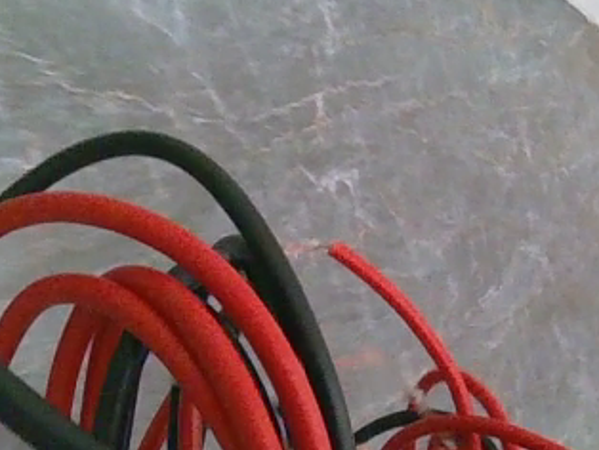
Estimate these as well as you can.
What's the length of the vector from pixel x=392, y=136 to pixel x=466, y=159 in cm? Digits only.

6.6

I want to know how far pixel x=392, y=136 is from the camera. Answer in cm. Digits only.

32.4

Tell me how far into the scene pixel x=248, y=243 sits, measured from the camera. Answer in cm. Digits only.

9.3

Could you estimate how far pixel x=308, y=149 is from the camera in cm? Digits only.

27.8

